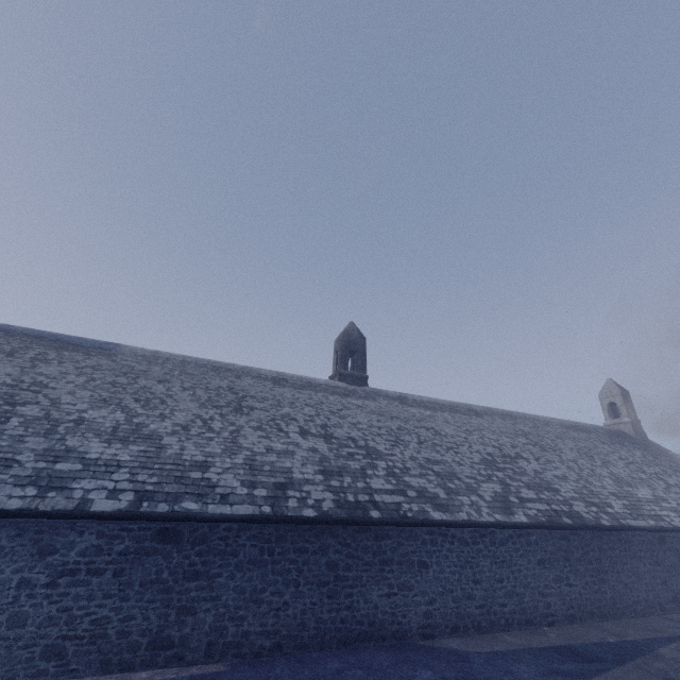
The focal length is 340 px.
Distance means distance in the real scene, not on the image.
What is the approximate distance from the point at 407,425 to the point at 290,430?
250 inches

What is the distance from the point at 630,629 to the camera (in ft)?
35.6

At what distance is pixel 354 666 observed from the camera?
7562 millimetres

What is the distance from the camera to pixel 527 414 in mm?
22719

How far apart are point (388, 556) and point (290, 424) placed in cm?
559

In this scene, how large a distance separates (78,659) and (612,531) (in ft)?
56.1

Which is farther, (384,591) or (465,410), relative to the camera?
(465,410)

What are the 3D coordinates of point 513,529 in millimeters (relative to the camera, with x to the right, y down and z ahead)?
(5916, 6458, 11578)

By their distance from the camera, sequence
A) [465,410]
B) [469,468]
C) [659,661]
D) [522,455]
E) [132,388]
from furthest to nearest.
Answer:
[465,410]
[522,455]
[469,468]
[132,388]
[659,661]

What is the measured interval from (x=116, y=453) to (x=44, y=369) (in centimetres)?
521

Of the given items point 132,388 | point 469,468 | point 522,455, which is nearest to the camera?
point 132,388

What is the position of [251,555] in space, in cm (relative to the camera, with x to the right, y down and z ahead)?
(-220, 533, 842)

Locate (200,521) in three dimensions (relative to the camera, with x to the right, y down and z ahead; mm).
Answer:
(-3348, 4342, 8148)

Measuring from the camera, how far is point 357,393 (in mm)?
18203

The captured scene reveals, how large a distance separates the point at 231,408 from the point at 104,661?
7.26 meters

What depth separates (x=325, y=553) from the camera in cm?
907

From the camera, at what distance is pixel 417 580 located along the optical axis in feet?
31.8

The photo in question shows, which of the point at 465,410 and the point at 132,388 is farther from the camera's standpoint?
the point at 465,410

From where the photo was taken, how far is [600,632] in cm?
1043

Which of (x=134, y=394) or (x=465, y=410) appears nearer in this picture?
(x=134, y=394)

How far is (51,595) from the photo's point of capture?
687 cm

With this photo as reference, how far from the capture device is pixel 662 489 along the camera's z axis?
58.1 ft

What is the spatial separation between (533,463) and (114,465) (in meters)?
16.9
